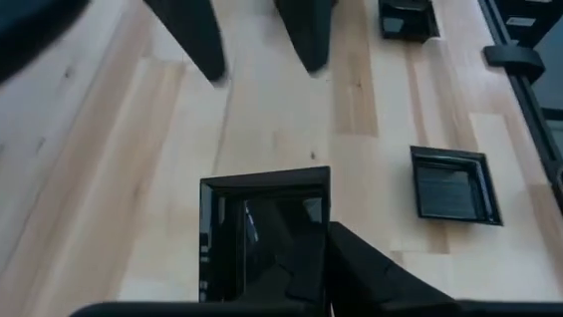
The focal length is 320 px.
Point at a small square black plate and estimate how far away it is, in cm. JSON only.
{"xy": [451, 175], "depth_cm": 25.8}
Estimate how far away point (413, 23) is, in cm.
34.6
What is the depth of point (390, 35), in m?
0.338
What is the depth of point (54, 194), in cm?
23.1
